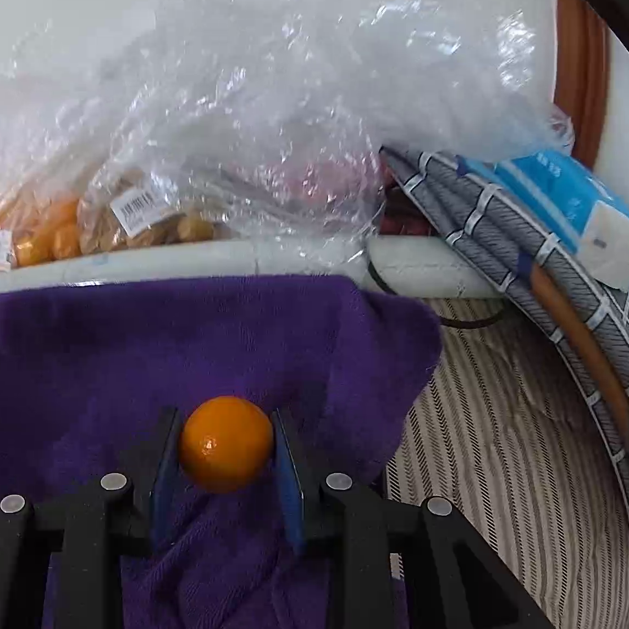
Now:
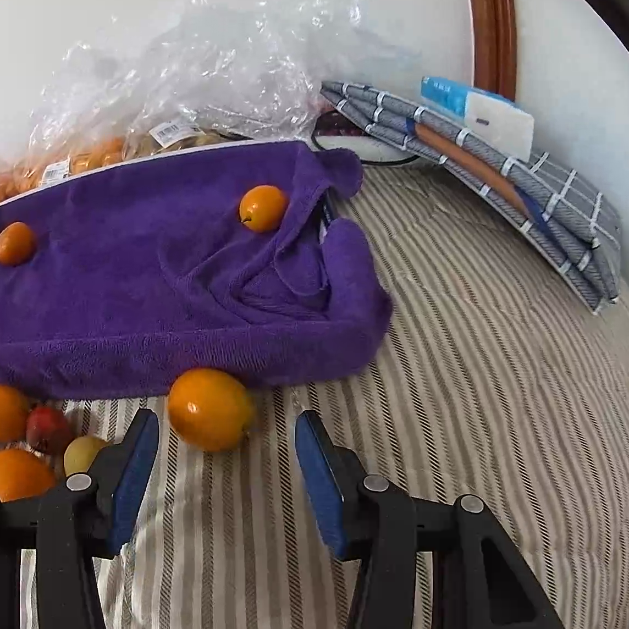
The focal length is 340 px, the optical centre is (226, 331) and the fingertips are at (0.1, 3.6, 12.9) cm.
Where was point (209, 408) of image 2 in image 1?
out of view
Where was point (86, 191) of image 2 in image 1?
[18, 321]
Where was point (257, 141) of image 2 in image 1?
[275, 259]
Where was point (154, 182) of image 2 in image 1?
[107, 325]
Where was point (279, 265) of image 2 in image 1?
[279, 590]
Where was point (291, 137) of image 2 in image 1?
[333, 257]
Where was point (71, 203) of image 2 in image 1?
[1, 338]
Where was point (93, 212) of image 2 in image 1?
[29, 358]
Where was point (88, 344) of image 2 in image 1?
out of view
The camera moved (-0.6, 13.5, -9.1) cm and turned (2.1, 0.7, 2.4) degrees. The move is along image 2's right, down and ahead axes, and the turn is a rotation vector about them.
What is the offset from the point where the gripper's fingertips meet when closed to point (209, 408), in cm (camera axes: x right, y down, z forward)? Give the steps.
Same point in image 1: out of view, so can't triangulate
Estimated depth: about 12.2 cm
Right of the camera = (x - centre x) * depth / focal length = (209 - 226) * 12.2 / 340 = -0.6 cm
Down from the camera = (y - centre y) * depth / focal length = (408 - 331) * 12.2 / 340 = 2.8 cm
Offset = (right, down, depth) - fingertips = (-0.6, 2.8, 12.2) - (0.1, 3.6, 12.9) = (-0.7, -0.8, -0.7) cm
Between the fingers? yes
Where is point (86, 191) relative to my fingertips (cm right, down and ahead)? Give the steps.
Same point in image 1: (18, 321)
Lens distortion: too large to triangulate
Estimated depth: about 27.9 cm
Right of the camera: about -13.1 cm
Down from the camera: about -13.1 cm
Offset = (right, down, depth) - fingertips = (-13.1, -13.1, 27.9) - (0.1, 3.6, 12.9) = (-13.2, -16.7, 15.0) cm
Between the fingers? no
